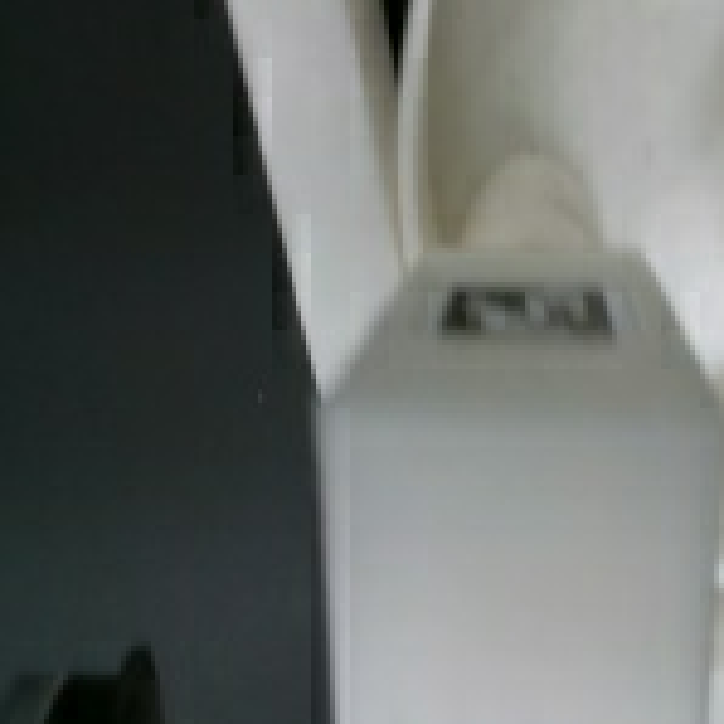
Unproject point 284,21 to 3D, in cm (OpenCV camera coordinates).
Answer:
(-1.3, -3.3, 13.5)

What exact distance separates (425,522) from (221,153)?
4.54 inches

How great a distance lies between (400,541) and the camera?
7.1 centimetres

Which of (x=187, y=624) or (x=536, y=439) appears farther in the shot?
(x=187, y=624)

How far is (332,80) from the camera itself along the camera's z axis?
13.6 centimetres

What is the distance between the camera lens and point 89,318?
0.190 m

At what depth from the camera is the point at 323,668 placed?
0.677ft

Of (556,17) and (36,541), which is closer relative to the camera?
(556,17)

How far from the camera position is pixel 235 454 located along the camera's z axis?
0.194 meters

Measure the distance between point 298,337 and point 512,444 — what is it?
11.9 centimetres

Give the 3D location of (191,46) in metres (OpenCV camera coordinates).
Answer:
(-0.036, -0.038, 0.169)

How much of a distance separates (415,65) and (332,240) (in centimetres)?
2.5

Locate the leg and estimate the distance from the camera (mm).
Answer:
(532, 468), 67 mm

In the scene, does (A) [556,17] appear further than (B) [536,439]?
Yes

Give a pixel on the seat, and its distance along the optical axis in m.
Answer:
(566, 31), 0.148 m

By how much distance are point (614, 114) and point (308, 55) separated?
0.062m

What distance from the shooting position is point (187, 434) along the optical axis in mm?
194

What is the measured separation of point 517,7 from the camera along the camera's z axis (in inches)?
5.83

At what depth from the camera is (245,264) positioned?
18.0cm
